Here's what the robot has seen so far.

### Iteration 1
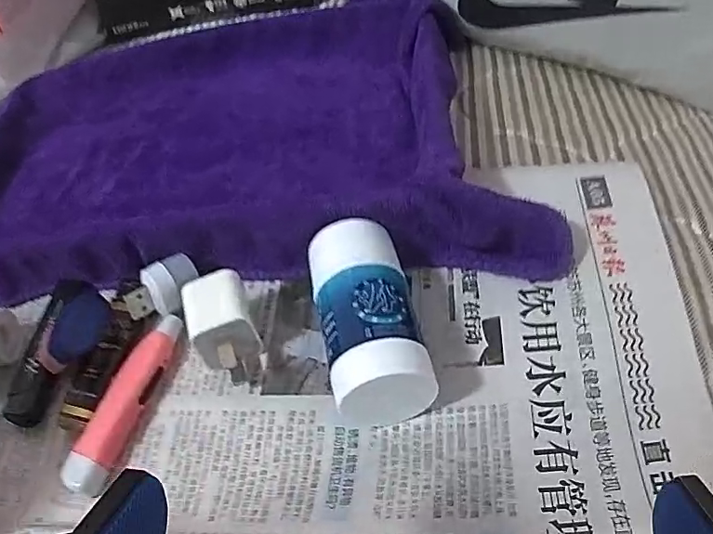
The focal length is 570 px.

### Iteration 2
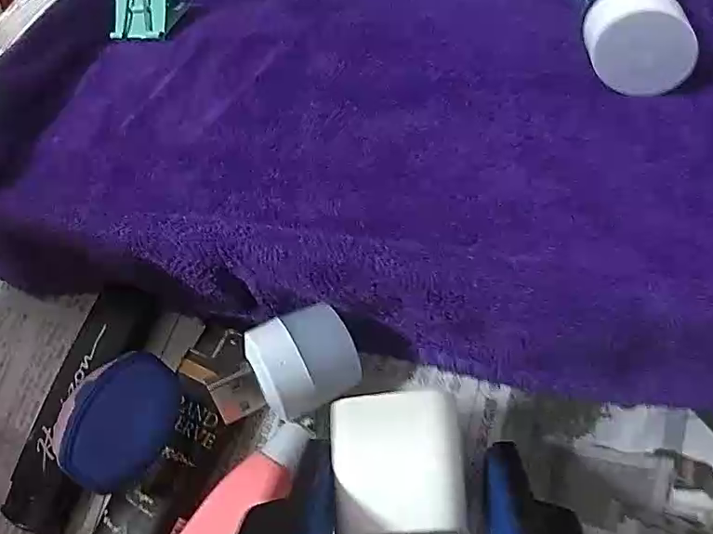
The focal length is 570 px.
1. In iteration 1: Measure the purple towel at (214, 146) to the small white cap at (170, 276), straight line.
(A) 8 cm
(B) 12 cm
B
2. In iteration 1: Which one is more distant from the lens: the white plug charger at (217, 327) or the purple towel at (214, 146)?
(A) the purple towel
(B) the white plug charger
A
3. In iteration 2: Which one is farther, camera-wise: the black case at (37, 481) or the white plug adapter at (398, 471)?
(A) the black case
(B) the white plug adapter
A
